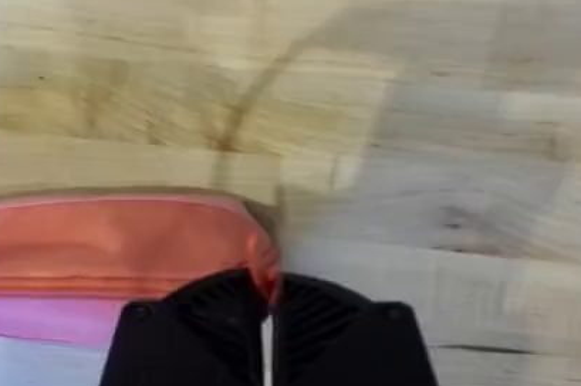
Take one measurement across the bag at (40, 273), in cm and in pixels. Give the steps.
True size ≈ 8.6 cm
Edges: (39, 195), (42, 340)
Size in the image = sqrt((42 - 39)^2 + (340 - 195)^2) = 145 px
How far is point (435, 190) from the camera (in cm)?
29.2
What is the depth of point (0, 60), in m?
0.297
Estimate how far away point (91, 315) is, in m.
0.283
